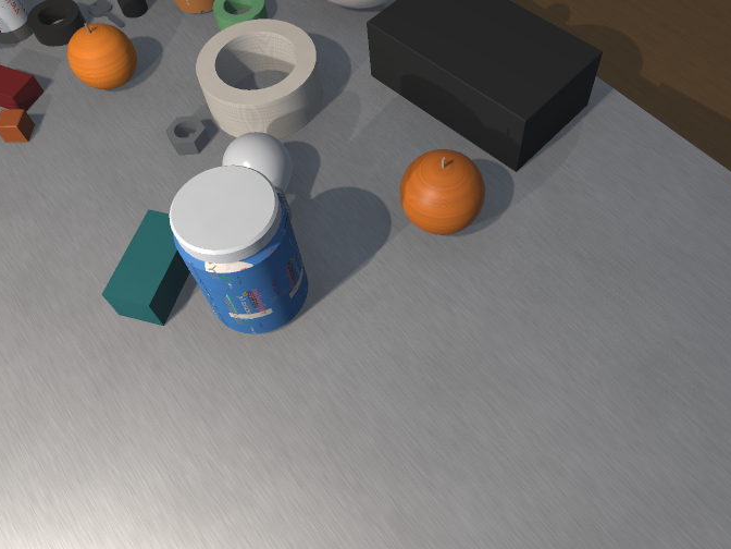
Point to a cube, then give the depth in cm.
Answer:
(14, 125), 64.4 cm

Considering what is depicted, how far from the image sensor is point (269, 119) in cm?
61.9

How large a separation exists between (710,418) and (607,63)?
157.8 centimetres

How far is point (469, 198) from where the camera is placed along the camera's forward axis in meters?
0.53

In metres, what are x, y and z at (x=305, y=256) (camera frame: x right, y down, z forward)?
(-0.051, -0.015, 0.575)

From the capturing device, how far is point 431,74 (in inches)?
23.55

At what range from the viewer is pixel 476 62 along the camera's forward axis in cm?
58.2

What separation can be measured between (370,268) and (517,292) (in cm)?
12.1

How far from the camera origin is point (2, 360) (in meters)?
0.55

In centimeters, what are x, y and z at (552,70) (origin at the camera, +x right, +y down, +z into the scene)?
(15.8, -17.3, 57.1)

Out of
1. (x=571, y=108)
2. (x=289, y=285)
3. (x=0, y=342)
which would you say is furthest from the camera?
(x=571, y=108)

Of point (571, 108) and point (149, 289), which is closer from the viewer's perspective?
point (149, 289)

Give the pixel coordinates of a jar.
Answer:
(239, 247)

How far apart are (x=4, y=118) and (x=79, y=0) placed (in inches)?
7.69

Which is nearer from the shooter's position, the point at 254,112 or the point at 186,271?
the point at 186,271

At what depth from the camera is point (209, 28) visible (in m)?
0.73

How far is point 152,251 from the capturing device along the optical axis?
1.793 feet

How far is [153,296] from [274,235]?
0.418 ft

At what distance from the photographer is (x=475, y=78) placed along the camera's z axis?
57.2cm
